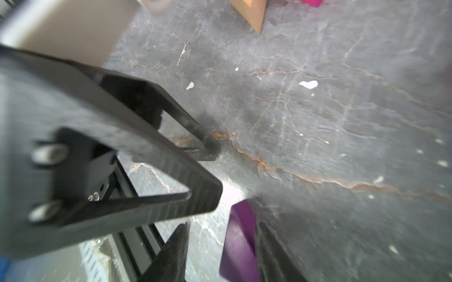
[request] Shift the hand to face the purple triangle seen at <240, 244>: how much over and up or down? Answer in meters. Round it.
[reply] Right by 0.01 m / down by 0.01 m.
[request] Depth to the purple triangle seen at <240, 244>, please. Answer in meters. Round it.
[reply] 0.10 m.
